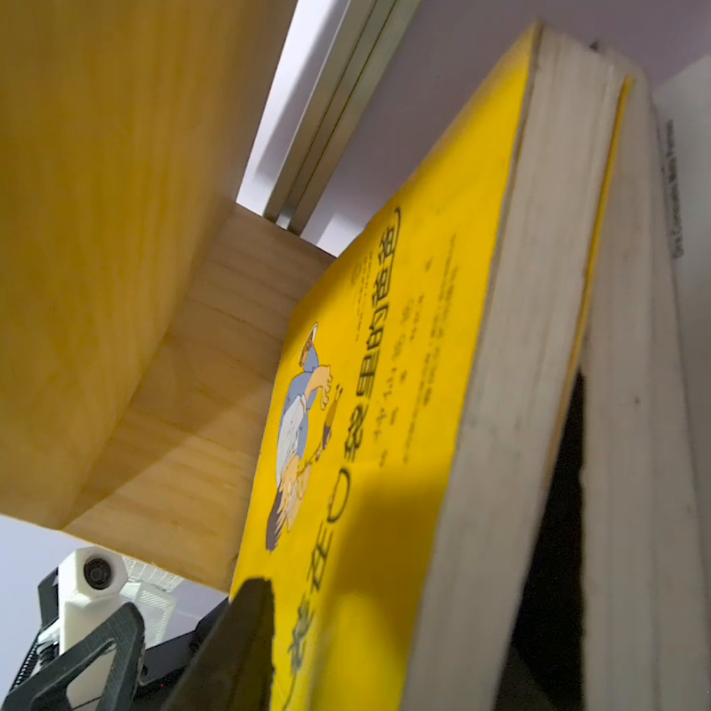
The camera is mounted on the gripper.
Q1. The yellow label closer than 6.4 centimetres to the fingertips? Yes or no?
A1. yes

Q2. Compute the left/right, up/down and forward/back components of the move to the yellow book, in the hand frame. No need to be exact. Spell it out.
A2. right by one centimetre; up by four centimetres; forward by one centimetre

